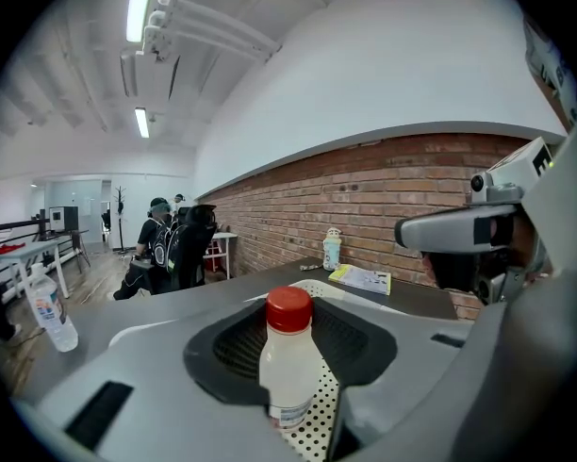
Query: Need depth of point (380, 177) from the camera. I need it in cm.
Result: Around 62.1cm
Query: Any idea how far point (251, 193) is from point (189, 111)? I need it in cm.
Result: Around 273.4cm
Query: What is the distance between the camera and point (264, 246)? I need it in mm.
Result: Around 1367mm
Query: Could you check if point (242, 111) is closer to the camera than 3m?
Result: Yep
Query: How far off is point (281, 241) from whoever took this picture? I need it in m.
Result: Around 1.185m
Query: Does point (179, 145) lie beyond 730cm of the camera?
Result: Nope
